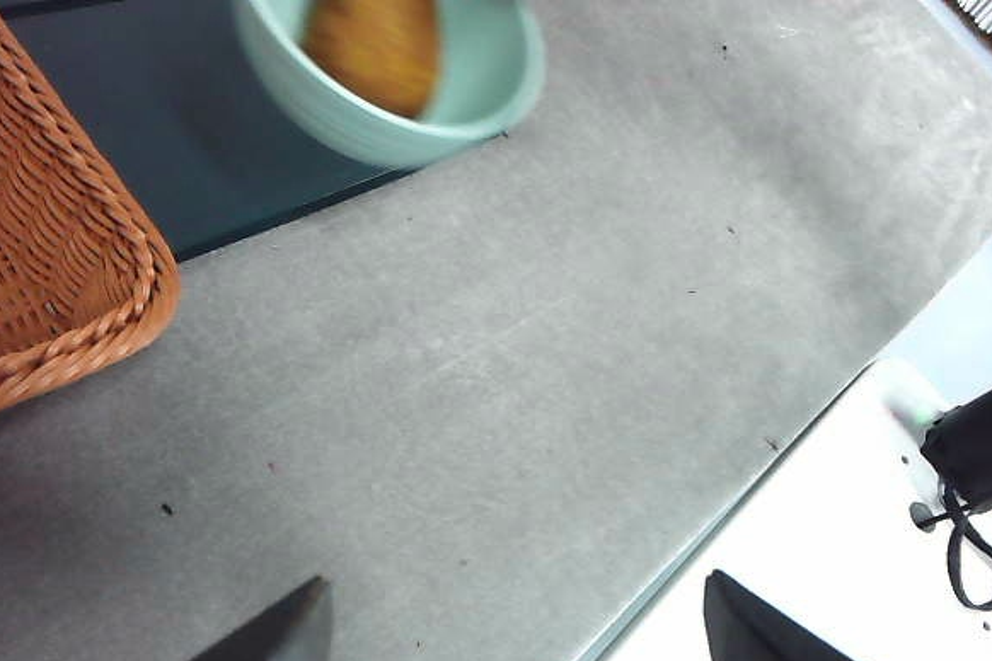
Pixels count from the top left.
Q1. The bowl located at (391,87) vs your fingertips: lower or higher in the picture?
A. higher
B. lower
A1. A

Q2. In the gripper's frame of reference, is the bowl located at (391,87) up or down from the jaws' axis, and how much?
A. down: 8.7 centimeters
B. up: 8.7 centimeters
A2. B

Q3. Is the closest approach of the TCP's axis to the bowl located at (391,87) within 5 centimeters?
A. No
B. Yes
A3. A

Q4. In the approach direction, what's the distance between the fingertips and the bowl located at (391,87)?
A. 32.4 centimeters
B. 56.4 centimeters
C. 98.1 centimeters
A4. A

